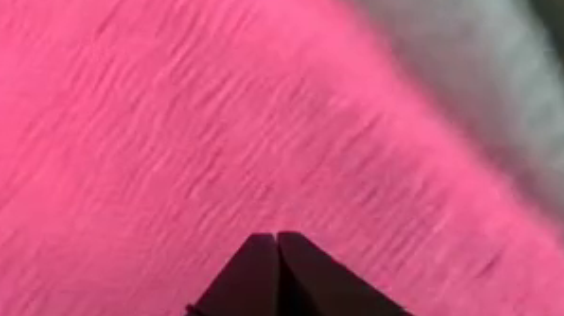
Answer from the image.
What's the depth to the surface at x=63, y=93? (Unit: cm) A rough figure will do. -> 11
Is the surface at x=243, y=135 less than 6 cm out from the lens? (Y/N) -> N
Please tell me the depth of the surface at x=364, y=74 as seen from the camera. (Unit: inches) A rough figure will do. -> 5
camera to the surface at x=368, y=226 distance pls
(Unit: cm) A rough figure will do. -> 13
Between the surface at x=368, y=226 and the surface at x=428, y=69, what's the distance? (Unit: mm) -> 36
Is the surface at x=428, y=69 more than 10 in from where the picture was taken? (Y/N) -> N
